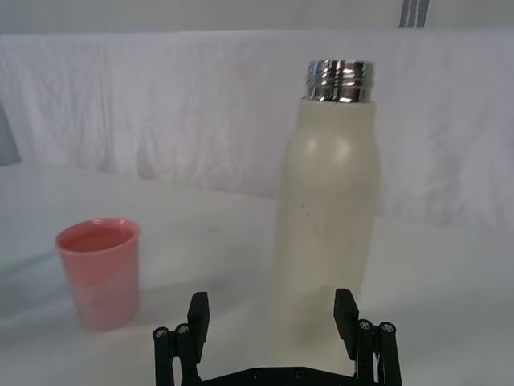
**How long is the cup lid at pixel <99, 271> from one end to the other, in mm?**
100 millimetres

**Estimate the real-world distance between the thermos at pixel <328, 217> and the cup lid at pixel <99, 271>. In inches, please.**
7.5 inches

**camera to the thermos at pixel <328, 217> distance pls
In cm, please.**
18.3 centimetres

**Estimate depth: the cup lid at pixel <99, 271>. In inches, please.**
10.0 inches

